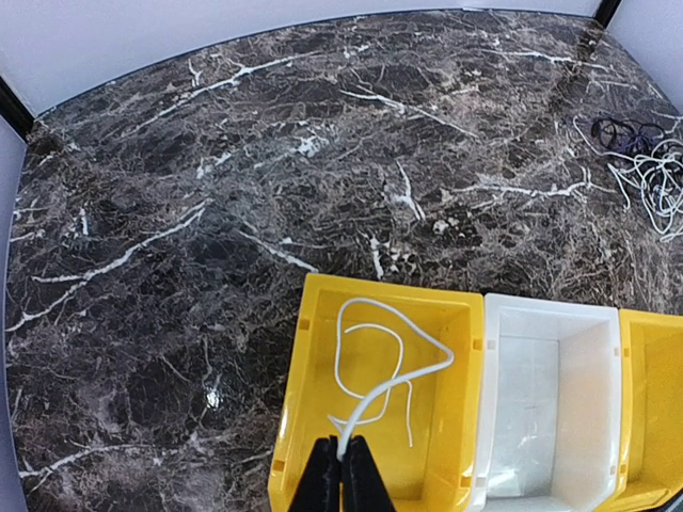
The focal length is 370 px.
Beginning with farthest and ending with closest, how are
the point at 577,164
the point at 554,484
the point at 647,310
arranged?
the point at 577,164 > the point at 647,310 > the point at 554,484

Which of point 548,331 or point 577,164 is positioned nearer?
point 548,331

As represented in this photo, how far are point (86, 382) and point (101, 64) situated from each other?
463 mm

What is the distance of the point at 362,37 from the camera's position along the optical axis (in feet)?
1.487

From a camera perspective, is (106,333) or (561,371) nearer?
(561,371)

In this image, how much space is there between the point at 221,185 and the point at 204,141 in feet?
0.226

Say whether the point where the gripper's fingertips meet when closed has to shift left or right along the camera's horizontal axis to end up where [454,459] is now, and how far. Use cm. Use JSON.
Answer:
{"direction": "right", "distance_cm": 7.5}

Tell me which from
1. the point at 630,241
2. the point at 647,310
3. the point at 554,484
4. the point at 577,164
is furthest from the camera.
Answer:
the point at 577,164

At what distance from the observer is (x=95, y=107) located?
0.417 meters

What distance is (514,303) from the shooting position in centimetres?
22.6

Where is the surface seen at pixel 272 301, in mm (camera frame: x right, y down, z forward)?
(-51, 38, 310)

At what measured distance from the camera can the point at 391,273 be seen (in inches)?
12.55

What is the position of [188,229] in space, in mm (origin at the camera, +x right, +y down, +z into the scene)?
(-141, -27, 338)

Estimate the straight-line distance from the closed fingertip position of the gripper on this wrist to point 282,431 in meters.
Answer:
0.119

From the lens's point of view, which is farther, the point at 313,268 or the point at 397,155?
the point at 397,155

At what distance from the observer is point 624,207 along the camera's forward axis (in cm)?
34.7

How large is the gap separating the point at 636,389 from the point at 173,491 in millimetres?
445

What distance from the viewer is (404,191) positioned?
0.352 metres

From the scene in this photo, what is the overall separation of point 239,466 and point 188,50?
559mm

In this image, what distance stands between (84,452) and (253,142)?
361 millimetres

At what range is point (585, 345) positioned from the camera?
246mm

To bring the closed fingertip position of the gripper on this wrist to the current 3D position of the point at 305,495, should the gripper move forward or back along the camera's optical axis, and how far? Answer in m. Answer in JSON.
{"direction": "back", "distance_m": 0.028}

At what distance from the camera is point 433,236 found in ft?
1.090

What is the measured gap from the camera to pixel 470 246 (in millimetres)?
328

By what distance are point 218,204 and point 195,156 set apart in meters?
0.073

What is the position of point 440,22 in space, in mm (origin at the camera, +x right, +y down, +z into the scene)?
(168, -367, 476)

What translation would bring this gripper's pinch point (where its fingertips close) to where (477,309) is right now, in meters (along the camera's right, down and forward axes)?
(0.092, -0.020, 0.134)
